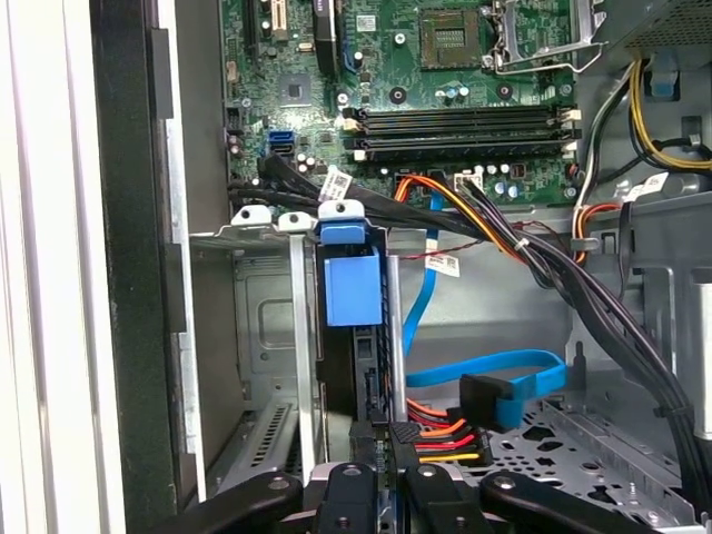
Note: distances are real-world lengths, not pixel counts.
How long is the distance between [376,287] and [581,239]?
186 millimetres

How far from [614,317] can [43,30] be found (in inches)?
16.87

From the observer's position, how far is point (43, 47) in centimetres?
32.2

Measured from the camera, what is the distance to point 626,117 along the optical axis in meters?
0.317

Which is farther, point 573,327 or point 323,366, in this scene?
point 573,327

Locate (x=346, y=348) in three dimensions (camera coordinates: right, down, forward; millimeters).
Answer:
(-3, 30, 175)

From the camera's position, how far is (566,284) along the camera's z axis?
0.795ft

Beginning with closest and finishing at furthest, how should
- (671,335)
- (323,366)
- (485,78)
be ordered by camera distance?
(323,366), (671,335), (485,78)

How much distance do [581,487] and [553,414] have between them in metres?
0.090

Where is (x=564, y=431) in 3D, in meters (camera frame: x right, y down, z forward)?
(0.136, 0.102, 0.283)

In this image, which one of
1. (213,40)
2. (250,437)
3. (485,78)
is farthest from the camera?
(485,78)

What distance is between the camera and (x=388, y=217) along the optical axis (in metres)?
0.249

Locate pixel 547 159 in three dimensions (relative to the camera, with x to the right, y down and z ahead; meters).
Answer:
(0.138, -0.081, 0.312)

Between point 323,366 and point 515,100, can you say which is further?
point 515,100

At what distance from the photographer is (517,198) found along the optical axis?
0.312 metres

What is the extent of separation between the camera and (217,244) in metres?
0.216

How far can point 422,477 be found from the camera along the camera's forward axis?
0.109 metres

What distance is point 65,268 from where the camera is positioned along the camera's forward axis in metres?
0.326

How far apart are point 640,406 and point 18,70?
48.4 cm

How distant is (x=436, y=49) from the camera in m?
0.308

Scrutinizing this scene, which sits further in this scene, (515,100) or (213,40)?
(515,100)

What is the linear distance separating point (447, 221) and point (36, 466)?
351 mm

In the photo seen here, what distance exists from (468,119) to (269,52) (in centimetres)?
14.5
